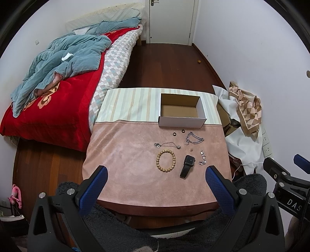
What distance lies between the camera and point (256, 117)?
25.79 inches

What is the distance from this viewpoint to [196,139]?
0.458 meters

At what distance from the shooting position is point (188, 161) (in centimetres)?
36.7

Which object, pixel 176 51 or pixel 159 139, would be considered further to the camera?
pixel 176 51

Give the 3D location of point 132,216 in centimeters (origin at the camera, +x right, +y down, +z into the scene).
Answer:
(-8.1, 29.1, 32.9)

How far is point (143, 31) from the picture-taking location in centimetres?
168.2

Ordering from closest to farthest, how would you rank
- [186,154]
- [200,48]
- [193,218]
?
[186,154] < [193,218] < [200,48]

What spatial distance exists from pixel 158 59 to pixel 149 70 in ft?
1.082

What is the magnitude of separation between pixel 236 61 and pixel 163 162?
48.79 inches

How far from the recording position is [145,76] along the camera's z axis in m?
1.334

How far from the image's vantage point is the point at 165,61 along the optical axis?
1.542 metres

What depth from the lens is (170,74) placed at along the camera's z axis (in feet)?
4.496

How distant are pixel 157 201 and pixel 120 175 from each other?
15.6 cm

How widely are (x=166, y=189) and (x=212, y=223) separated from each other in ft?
0.657

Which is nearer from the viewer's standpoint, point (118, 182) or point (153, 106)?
point (118, 182)

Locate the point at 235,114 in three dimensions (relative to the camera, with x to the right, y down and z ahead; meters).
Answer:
(0.666, -0.141, 0.832)

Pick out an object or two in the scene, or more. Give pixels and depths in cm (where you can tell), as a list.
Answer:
- small silver linked bracelet (203, 157)
- open cardboard box (182, 110): 52.2 cm
- black smartwatch (187, 166): 36.3 cm
- thin necklace (167, 144)
- bed (58, 93): 51.0 cm
- silver chain bracelet (193, 138)

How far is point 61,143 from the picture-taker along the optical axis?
0.599m
